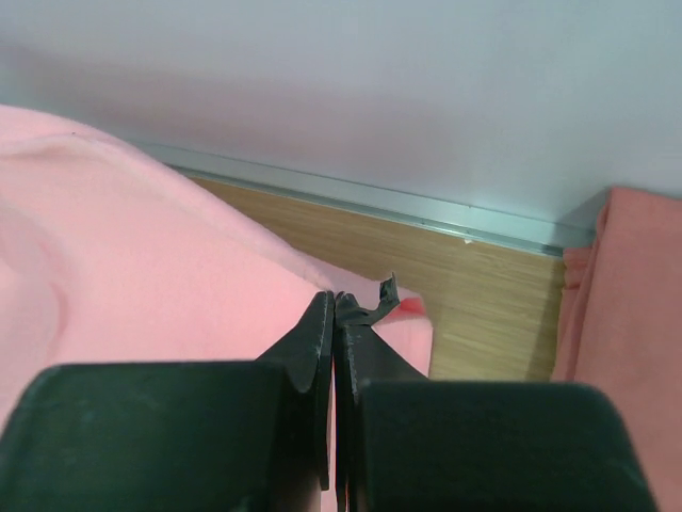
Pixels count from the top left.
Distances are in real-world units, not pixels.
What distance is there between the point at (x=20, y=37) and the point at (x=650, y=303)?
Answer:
About 53.0 cm.
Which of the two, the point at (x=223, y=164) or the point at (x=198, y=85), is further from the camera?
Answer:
The point at (x=223, y=164).
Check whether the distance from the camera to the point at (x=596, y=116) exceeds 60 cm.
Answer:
Nope.
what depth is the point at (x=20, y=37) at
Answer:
About 36.4 cm.
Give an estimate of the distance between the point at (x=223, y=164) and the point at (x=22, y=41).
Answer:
About 20.0 cm.
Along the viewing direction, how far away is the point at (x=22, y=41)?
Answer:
About 36.9 cm.
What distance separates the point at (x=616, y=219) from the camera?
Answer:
About 27.2 cm.
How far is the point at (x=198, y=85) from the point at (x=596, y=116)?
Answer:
About 29.1 cm.
